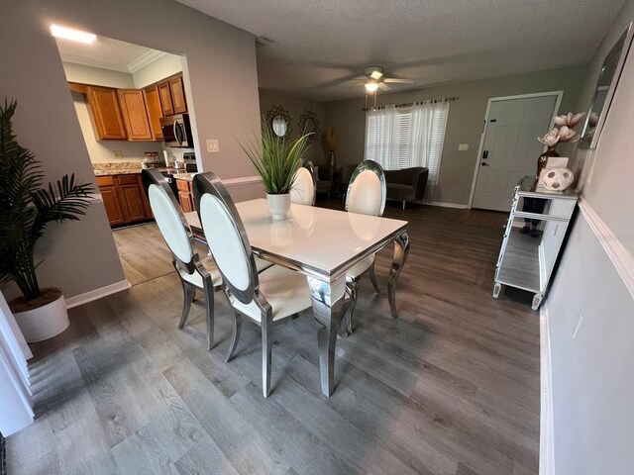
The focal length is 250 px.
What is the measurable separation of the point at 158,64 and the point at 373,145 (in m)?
4.34

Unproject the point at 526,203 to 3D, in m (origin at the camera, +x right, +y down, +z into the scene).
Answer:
(1.57, -0.26, 1.88)

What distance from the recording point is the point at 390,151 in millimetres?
5746

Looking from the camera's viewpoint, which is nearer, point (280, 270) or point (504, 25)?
point (280, 270)

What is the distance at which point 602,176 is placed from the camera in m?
1.37

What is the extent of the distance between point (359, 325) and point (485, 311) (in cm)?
101

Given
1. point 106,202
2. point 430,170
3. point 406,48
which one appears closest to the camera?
point 406,48

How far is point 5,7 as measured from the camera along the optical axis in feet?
5.01

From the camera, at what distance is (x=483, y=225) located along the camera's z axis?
13.2 feet

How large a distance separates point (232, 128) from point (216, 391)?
8.46ft

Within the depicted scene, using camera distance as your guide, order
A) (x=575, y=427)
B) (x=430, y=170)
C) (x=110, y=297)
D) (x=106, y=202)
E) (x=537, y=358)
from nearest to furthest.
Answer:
1. (x=575, y=427)
2. (x=537, y=358)
3. (x=110, y=297)
4. (x=106, y=202)
5. (x=430, y=170)

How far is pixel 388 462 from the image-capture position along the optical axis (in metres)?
1.00

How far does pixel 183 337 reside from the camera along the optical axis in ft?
5.53

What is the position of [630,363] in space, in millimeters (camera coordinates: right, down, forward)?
(764, 308, 611)

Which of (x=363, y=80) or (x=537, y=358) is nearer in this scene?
(x=537, y=358)

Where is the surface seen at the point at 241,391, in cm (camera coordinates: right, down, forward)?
(-40, 80, 131)

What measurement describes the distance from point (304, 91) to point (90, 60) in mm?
3532

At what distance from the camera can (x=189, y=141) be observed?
11.1 feet

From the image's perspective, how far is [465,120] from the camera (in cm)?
475

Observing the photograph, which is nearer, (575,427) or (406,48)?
(575,427)

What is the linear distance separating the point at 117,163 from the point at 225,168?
9.09 feet

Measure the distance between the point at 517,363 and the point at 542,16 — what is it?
9.81 feet

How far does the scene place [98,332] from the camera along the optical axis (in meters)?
1.75
